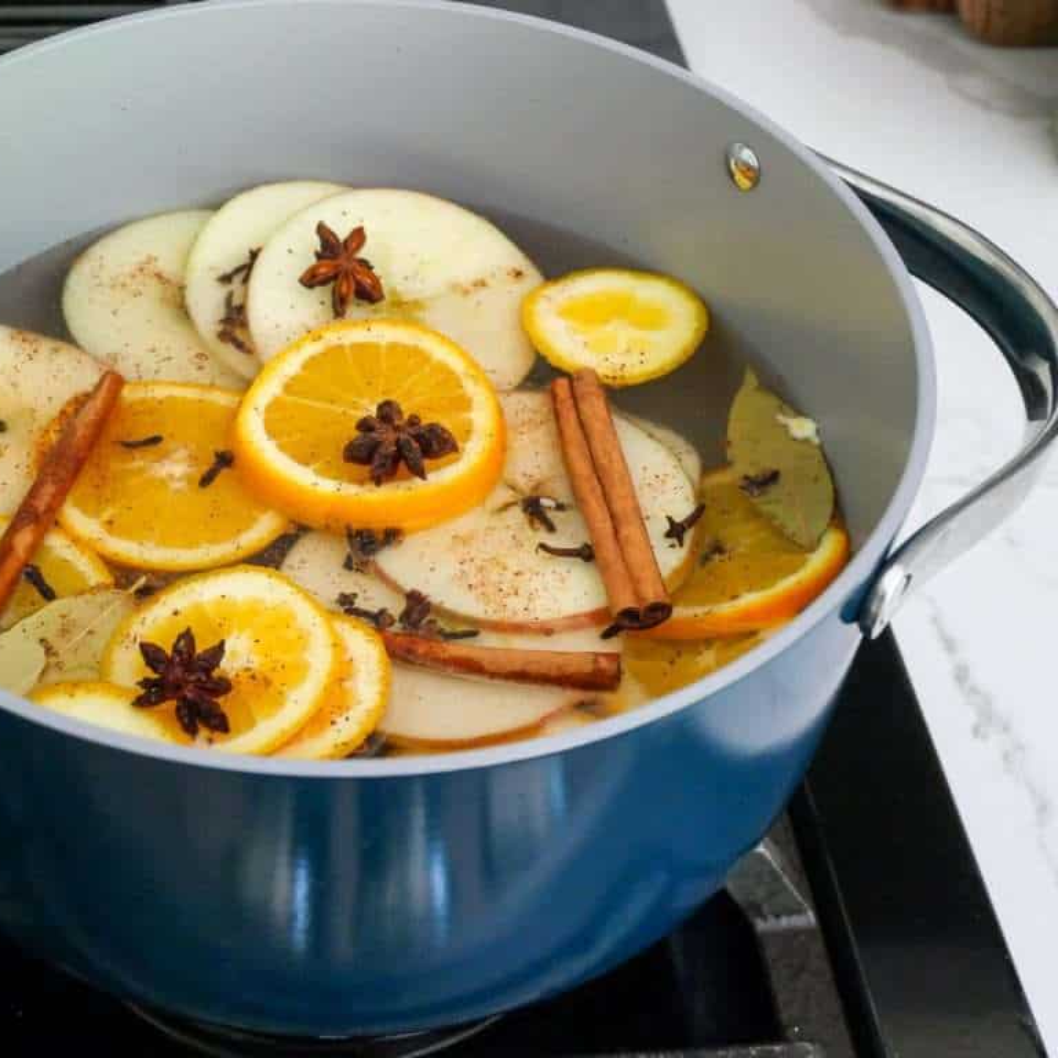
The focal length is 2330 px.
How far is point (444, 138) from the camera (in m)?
0.64
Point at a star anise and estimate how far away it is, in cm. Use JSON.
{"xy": [397, 442], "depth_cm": 56.9}
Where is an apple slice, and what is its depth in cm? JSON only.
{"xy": [427, 689], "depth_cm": 54.1}
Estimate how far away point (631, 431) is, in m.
0.60
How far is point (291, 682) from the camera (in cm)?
51.4
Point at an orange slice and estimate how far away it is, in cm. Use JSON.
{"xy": [335, 407], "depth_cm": 58.9}
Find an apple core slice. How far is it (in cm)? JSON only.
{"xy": [409, 273], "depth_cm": 64.3}
